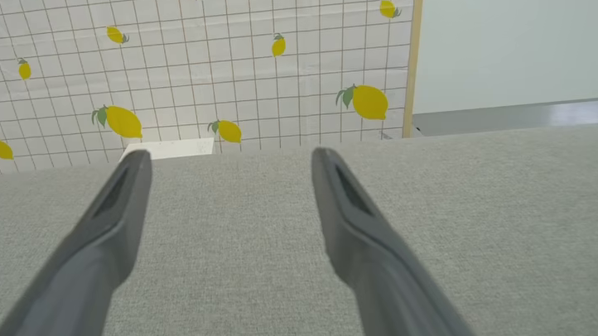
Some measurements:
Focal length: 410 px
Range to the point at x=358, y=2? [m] 0.883 m.
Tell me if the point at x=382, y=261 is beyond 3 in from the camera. Yep.
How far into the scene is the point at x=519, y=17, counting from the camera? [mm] 1126 mm.
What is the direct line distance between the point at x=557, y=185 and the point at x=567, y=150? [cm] 8.4 cm.
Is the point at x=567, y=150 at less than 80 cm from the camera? Yep.
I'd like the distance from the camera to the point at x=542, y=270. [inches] 12.1 in.
